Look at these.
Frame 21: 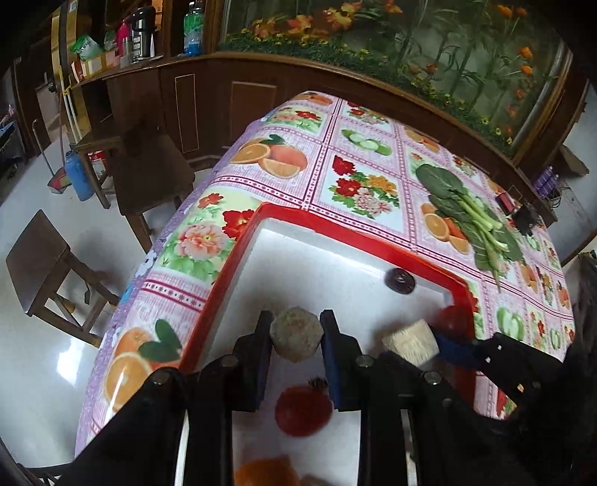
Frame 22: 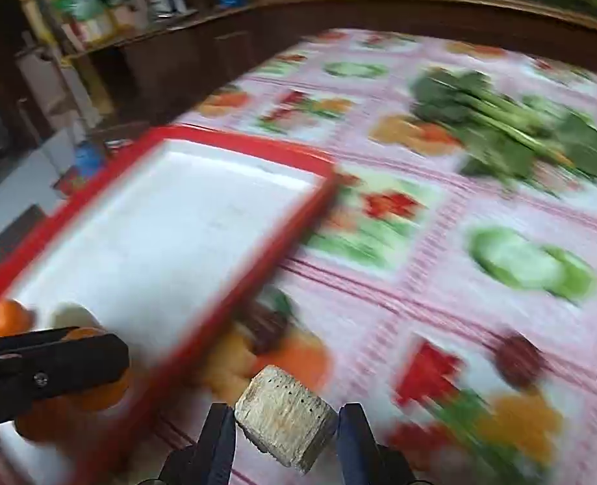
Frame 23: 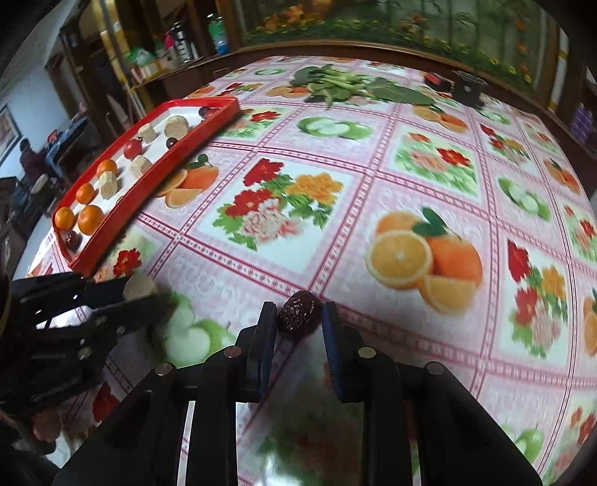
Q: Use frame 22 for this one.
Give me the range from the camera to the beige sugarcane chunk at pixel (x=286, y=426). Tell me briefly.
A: The camera is 99 mm from the beige sugarcane chunk at pixel (x=286, y=426).
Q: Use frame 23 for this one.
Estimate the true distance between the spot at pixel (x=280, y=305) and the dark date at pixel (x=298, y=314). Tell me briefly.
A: It's about 20 mm.
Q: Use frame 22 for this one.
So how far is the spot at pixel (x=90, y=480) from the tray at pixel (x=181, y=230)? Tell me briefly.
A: About 186 mm apart.
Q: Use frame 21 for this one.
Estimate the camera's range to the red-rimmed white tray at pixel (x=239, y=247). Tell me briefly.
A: Close to 144 mm.
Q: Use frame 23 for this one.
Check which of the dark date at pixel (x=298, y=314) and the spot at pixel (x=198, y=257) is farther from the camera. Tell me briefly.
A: the spot at pixel (x=198, y=257)
